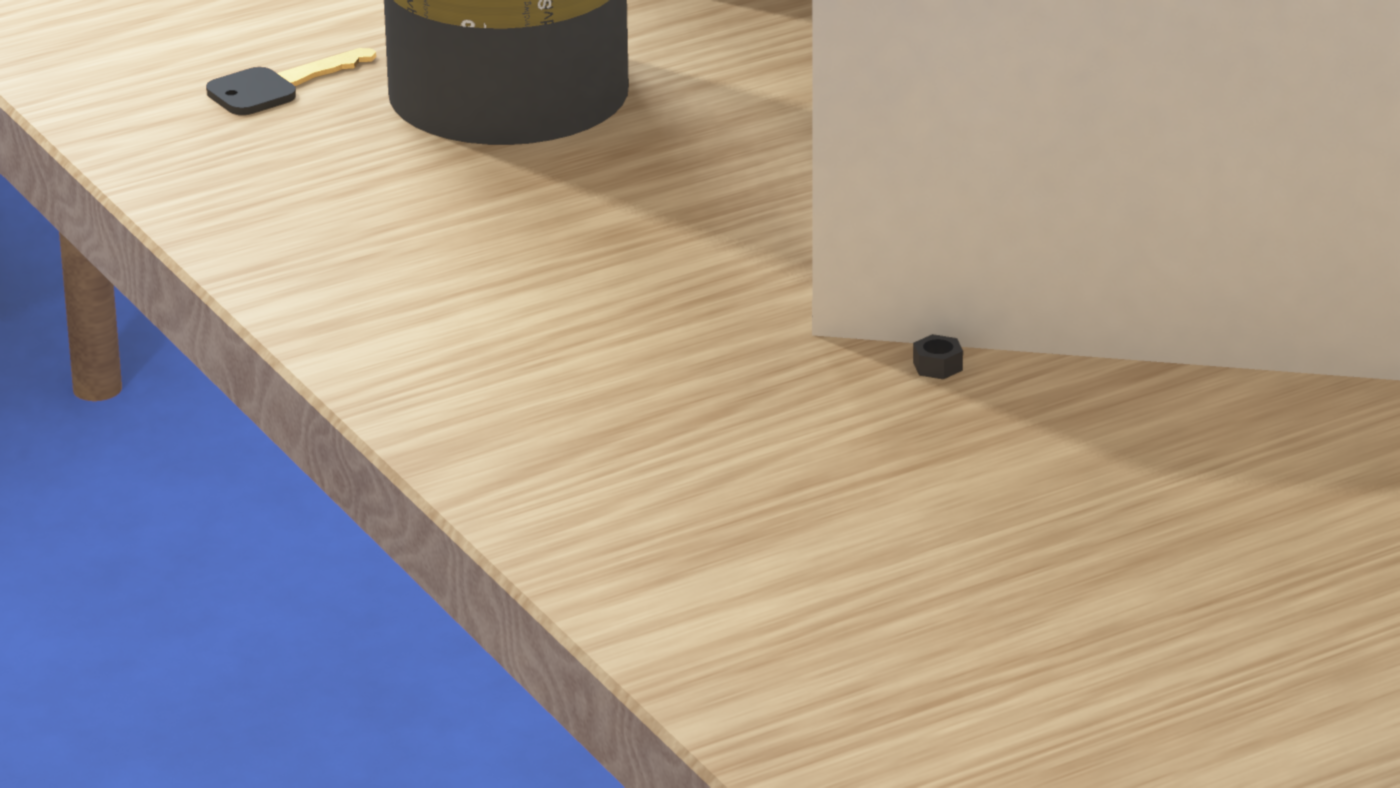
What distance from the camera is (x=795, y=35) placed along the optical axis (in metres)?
1.55

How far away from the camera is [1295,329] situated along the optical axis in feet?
4.44

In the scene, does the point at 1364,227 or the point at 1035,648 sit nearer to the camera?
the point at 1035,648

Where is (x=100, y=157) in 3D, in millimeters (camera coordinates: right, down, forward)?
(-185, -73, 1481)

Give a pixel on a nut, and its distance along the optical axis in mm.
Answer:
[937,356], 1355 mm

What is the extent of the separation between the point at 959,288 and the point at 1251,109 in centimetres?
10.1

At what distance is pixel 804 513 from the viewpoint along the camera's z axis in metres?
1.30

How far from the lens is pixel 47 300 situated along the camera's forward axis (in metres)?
2.84

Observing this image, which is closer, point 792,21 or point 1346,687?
point 1346,687

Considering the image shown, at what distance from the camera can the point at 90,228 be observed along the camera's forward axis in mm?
1473

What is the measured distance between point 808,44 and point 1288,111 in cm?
26.1

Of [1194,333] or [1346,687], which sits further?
[1194,333]

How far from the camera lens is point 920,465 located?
1.32 metres

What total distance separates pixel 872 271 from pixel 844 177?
3.1 cm

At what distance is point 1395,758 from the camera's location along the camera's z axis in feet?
3.92

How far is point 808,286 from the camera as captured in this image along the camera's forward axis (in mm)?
1406

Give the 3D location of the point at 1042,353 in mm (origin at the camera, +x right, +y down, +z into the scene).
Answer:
(98, -12, 1370)

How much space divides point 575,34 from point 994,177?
0.18 meters
